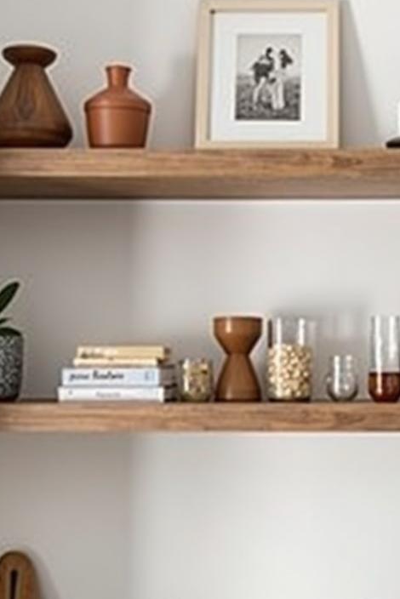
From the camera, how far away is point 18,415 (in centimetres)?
236

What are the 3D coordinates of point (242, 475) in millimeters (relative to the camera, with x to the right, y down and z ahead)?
(77, 323, 2624)

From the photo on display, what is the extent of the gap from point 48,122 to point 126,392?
0.49 metres

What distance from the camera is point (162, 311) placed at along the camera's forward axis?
8.72 feet

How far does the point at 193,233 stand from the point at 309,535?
59 cm

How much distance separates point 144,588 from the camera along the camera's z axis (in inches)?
103

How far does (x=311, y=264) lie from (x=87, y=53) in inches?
22.4

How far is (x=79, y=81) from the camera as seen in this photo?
106 inches

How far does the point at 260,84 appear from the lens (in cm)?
262

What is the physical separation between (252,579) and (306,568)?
0.34 ft

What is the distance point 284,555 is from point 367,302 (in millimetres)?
488

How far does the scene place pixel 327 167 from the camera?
7.68 ft

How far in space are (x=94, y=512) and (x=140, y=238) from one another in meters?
0.51

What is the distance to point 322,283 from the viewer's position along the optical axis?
263 centimetres

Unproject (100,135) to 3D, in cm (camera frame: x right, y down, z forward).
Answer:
(-17, -28, 249)

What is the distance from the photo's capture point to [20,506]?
265cm

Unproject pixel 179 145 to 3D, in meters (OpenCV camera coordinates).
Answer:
(-0.04, -0.28, 2.68)

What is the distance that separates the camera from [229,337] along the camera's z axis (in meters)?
2.48
